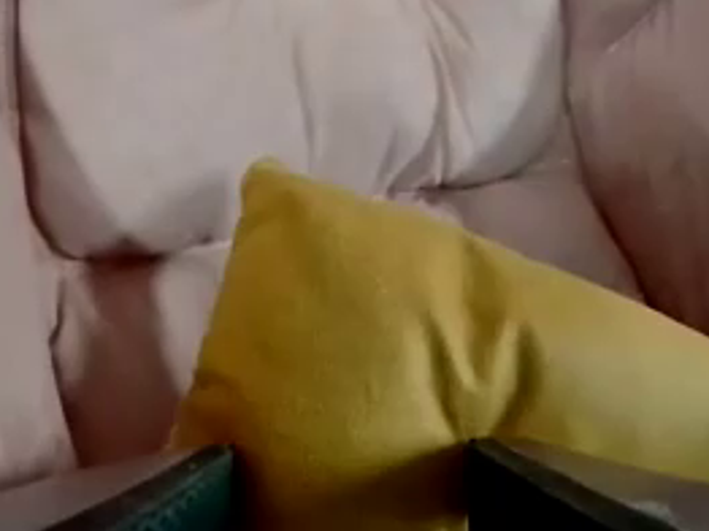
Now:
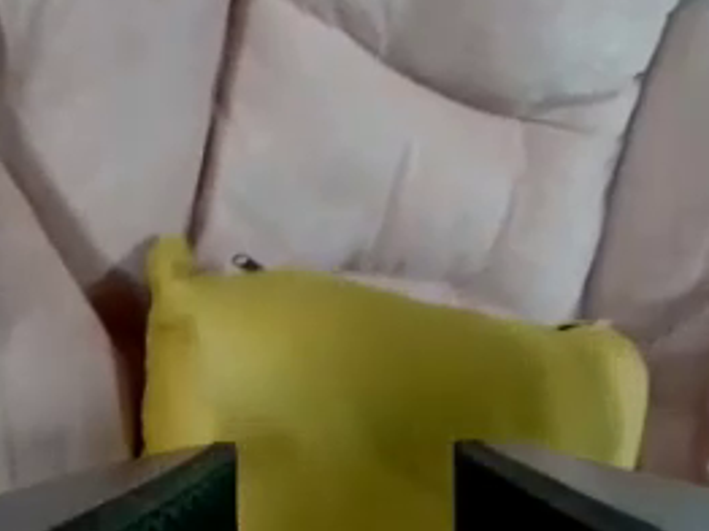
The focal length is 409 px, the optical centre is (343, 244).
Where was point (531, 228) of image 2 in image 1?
out of view
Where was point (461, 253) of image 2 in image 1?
out of view
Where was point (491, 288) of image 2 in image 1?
out of view
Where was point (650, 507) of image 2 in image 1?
on the gripper
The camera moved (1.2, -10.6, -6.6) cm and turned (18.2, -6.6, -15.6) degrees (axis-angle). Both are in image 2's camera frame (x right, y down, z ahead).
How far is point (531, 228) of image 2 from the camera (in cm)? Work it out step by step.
Same point in image 1: out of view, so can't triangulate
Depth ≈ 31.4 cm
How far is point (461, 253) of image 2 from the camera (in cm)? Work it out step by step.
Same point in image 1: out of view, so can't triangulate
Depth ≈ 30.9 cm
